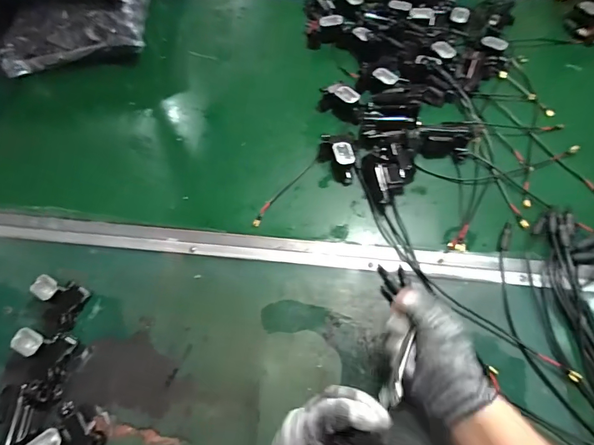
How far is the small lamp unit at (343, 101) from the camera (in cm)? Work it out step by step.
Endpoints: (320, 91), (363, 110)
True size ≈ 8.3 cm
Size in the image = sqrt((363 - 320)^2 + (110 - 91)^2) = 47 px
Focal length ≈ 370 px
Depth = focal length * true size / size in the image = 370 * 8.3 / 47 = 65.3 cm
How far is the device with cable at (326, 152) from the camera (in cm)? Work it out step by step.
Endpoints: (334, 135), (257, 227)
True size ≈ 18.6 cm
Size in the image = sqrt((334 - 257)^2 + (227 - 135)^2) = 120 px
Depth = focal length * true size / size in the image = 370 * 18.6 / 120 = 57.4 cm
